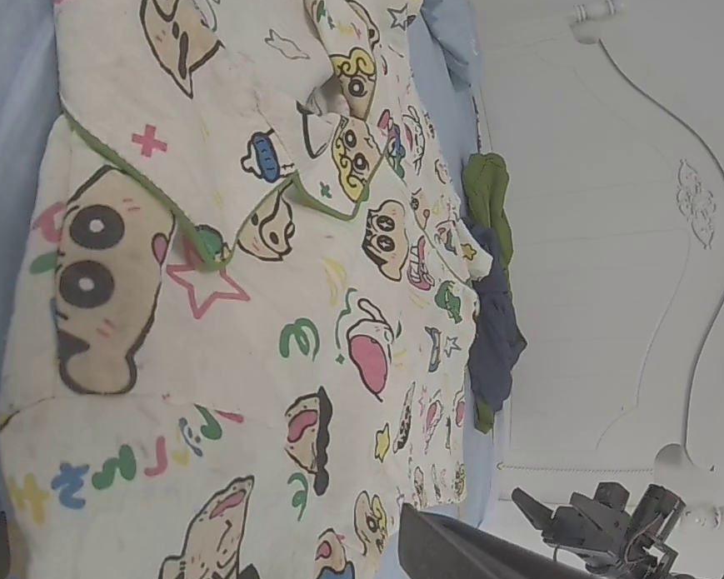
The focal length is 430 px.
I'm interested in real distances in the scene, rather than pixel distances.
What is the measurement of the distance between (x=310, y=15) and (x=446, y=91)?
2.143ft

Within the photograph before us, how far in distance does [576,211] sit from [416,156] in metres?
0.86

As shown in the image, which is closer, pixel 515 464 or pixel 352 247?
pixel 352 247

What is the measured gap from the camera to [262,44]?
0.569 ft

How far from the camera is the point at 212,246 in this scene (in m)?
0.12

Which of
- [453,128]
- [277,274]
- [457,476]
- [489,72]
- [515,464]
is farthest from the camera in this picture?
[489,72]

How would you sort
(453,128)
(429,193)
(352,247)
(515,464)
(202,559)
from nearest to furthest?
(202,559)
(352,247)
(429,193)
(453,128)
(515,464)

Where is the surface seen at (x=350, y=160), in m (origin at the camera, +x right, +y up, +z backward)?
(-0.004, 0.063, -0.213)

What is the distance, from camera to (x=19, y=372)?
6.1 cm

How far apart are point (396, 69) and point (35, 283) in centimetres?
35.2

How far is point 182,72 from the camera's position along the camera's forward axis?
10.7 cm

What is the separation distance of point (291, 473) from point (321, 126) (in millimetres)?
130

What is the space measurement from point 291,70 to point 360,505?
0.693 ft

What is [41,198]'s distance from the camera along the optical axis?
0.07 meters

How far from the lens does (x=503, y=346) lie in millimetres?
657

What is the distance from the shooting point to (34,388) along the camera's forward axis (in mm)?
62

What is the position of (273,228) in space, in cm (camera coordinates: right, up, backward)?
(-3.3, 2.4, -16.5)

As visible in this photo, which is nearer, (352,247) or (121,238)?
(121,238)

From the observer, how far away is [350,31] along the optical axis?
0.23 meters

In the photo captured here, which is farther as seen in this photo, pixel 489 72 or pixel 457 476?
pixel 489 72

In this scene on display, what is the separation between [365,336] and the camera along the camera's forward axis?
0.732ft

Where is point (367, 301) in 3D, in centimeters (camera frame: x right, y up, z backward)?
(0.3, -0.6, -23.3)

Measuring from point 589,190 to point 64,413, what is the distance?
4.137 feet
